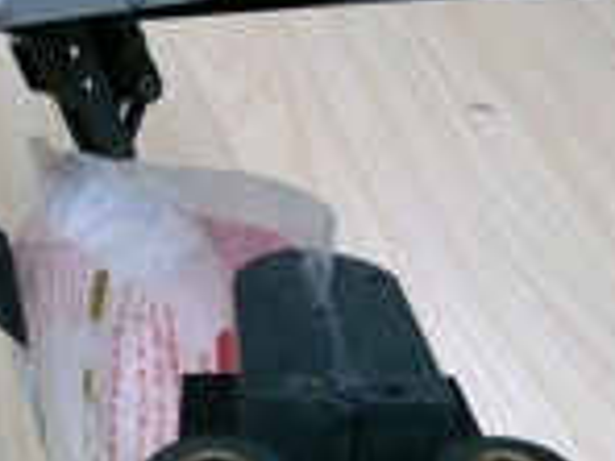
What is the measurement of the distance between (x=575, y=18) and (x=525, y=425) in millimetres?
333

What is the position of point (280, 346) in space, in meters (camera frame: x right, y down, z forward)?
(-0.003, 0.012, 0.090)

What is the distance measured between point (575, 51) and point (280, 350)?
550mm

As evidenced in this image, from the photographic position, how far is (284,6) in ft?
4.927

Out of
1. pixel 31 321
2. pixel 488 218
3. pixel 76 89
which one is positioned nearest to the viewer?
pixel 31 321

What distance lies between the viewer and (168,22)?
0.555 meters

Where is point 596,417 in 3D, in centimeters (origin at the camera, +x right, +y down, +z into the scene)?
(12.5, 8.2, 40.4)

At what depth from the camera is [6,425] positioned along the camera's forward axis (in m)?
0.353

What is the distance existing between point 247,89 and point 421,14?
147 millimetres

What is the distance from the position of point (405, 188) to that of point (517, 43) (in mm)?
167

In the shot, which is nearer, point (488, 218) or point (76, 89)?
point (76, 89)

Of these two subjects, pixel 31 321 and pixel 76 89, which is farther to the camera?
pixel 76 89

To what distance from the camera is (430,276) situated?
445 millimetres

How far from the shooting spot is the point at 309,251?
128 millimetres

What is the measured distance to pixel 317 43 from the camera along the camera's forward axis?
56.3cm

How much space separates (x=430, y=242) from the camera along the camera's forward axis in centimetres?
46.2

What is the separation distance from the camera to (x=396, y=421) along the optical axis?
8.2 cm
